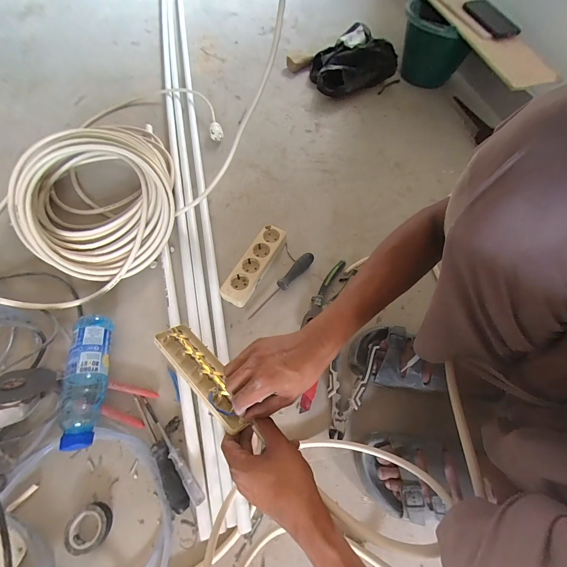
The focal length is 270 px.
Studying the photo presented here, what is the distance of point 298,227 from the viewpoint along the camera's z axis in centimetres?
67.1

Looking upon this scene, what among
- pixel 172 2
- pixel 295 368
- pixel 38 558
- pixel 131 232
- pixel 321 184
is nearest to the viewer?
pixel 295 368

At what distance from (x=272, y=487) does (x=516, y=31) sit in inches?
48.15

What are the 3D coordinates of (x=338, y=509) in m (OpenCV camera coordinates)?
(0.057, 0.235, 0.283)

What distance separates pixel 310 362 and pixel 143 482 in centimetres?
36.1

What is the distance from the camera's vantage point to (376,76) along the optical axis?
2.912ft

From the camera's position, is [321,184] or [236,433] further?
[321,184]

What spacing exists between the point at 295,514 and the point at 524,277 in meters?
0.276

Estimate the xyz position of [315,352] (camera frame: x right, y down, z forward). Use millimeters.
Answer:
(38, 83, 325)

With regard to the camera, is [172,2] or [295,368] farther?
[172,2]

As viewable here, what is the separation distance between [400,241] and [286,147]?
1.850ft

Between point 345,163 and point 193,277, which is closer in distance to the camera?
point 193,277

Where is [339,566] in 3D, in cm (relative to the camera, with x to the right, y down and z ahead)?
(4.7, 23.9, 23.0)

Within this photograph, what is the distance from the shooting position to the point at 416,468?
15.65 inches

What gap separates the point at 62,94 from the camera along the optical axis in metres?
0.820

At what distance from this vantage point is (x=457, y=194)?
0.628ft

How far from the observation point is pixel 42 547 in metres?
0.393

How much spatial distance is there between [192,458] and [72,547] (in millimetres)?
186

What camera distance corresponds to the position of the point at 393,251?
1.213 feet

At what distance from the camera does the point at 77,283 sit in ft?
1.851

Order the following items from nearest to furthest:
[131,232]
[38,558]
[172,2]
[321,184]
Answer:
[38,558] < [131,232] < [321,184] < [172,2]

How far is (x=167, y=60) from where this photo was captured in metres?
0.896

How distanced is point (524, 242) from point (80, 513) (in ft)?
2.040
